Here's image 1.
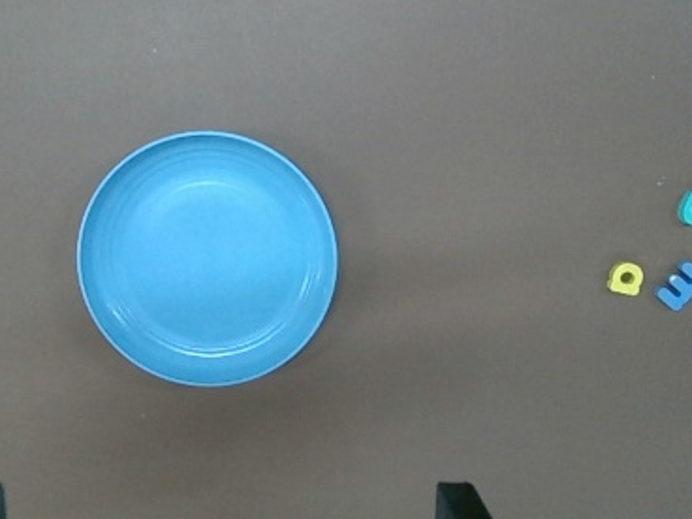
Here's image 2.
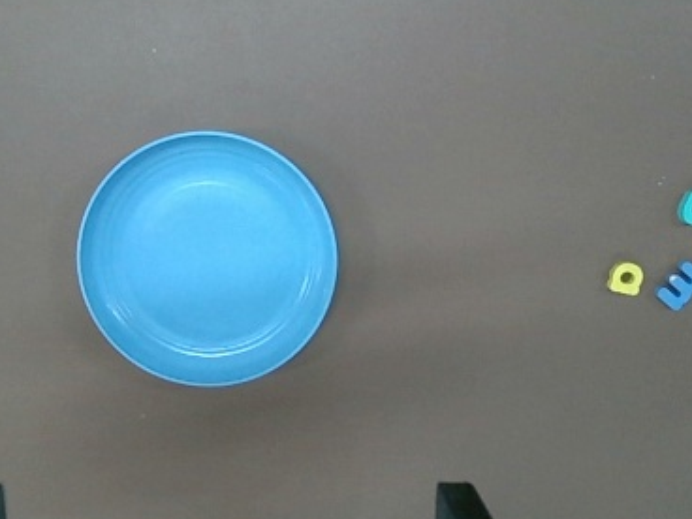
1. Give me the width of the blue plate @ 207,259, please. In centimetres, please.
19.8 centimeters
